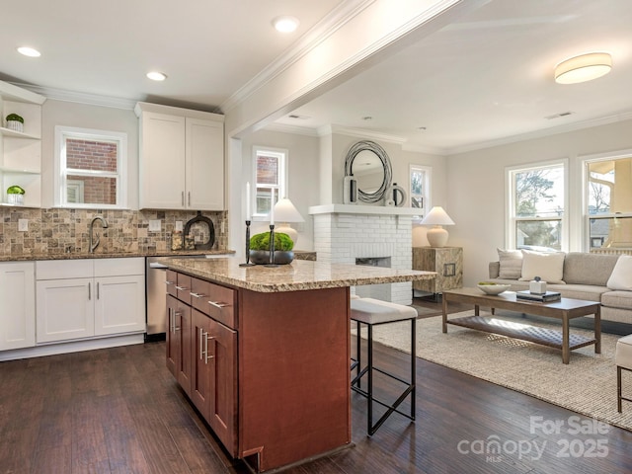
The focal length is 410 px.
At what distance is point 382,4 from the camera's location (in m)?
2.29

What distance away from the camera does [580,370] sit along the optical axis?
10.3 feet

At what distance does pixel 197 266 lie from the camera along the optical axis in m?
2.36

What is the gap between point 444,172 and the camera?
289 inches

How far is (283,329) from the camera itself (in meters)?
1.85

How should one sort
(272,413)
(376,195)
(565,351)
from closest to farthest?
(272,413) < (565,351) < (376,195)

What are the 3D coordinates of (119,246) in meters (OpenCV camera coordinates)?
(-2.12, 0.10, 4.46)

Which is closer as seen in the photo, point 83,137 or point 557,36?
point 557,36

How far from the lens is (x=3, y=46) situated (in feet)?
10.4

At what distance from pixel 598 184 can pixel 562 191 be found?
458mm

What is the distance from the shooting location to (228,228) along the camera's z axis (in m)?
4.66

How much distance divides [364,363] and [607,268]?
11.2ft

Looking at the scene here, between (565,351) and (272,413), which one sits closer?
(272,413)

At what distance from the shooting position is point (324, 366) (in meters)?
1.94

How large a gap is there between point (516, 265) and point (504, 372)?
2813 mm

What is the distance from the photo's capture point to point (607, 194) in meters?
5.29

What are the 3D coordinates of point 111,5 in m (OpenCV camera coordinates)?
(-1.29, -1.46, 2.60)

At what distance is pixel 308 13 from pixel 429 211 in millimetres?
4930

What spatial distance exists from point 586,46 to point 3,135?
5130 mm

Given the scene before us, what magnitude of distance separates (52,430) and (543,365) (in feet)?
11.1

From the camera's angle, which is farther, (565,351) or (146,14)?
(565,351)

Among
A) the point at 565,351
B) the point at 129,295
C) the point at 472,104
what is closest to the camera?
the point at 565,351

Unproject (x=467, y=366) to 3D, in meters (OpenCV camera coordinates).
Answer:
(1.20, 1.03, 3.25)
